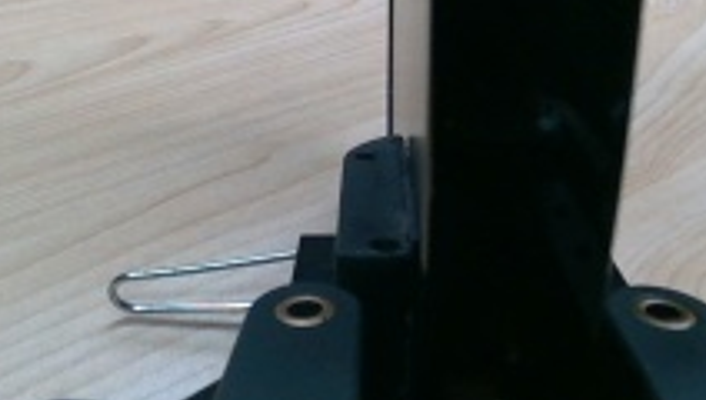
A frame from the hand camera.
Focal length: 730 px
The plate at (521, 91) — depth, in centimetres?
About 5 centimetres.
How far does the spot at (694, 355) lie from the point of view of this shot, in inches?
About 3 inches.
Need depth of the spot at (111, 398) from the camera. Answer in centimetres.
About 18 centimetres.
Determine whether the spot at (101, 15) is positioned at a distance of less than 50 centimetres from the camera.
Yes.
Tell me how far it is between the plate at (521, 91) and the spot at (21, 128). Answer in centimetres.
About 23 centimetres.
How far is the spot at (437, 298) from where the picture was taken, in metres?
About 0.06 metres.
